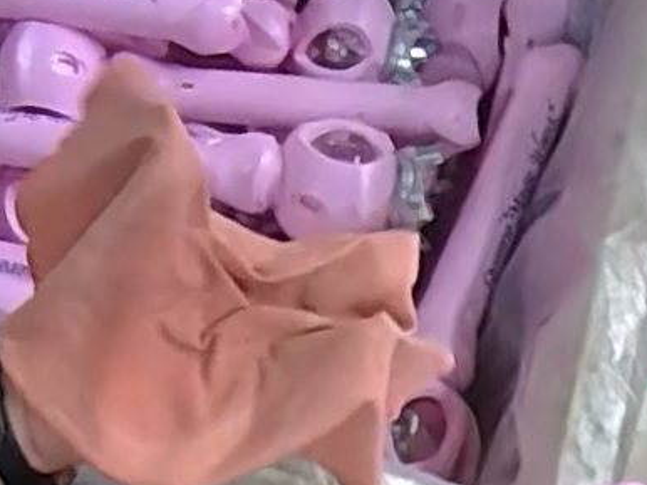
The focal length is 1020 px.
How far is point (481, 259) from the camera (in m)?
0.624
